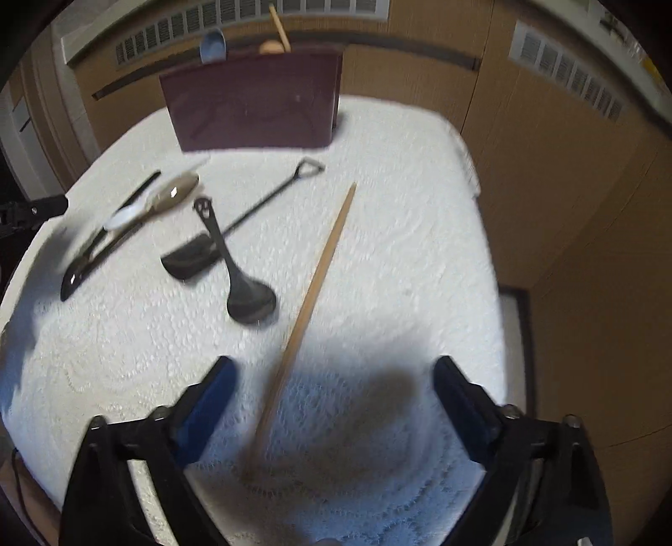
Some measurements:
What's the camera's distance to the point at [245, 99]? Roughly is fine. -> I'd say 19cm.
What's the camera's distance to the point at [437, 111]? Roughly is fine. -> I'd say 33cm.
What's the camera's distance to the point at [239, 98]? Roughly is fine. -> I'd say 18cm.
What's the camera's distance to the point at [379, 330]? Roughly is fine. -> I'd say 13cm.
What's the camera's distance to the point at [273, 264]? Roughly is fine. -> I'd say 15cm.
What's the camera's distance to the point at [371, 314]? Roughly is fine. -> I'd say 14cm.
